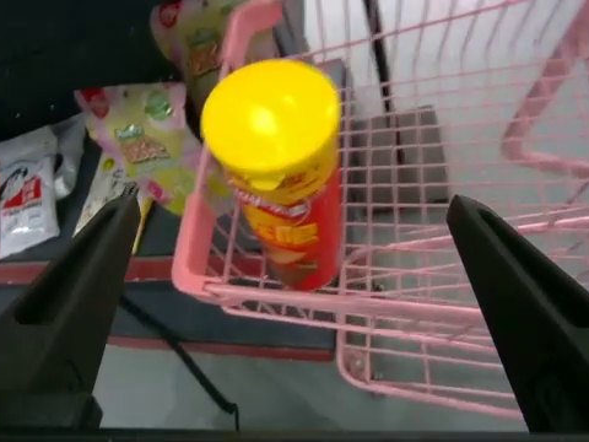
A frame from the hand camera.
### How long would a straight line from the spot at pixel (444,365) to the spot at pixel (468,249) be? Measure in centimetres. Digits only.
84.1

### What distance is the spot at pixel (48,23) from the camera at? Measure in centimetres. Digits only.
58.6

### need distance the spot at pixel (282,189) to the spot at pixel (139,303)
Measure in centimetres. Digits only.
95.2

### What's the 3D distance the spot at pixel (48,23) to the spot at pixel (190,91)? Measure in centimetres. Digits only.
25.2

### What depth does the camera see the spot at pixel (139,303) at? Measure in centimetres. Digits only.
105.2

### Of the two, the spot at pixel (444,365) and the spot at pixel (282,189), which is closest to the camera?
spot at pixel (282,189)

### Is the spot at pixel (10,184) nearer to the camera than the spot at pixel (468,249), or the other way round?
spot at pixel (468,249)

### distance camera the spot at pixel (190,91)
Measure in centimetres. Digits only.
56.8

